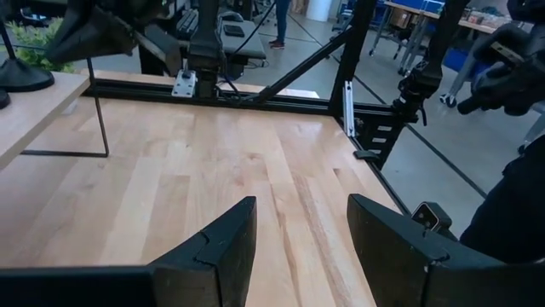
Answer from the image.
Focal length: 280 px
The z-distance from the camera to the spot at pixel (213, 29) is 25 inches.
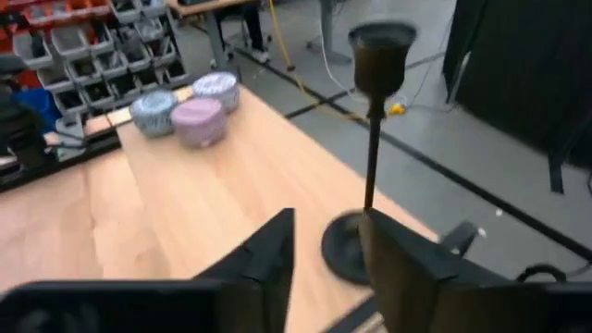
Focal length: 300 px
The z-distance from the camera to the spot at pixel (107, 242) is 18 inches.
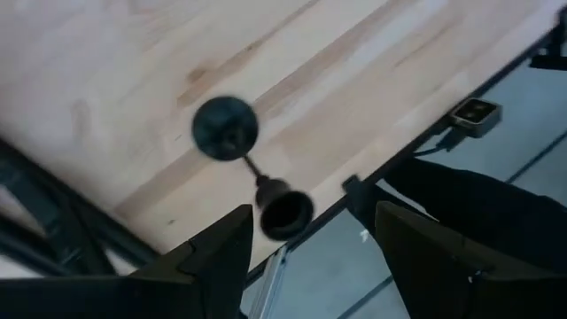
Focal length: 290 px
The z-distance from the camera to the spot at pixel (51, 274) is 10 inches.
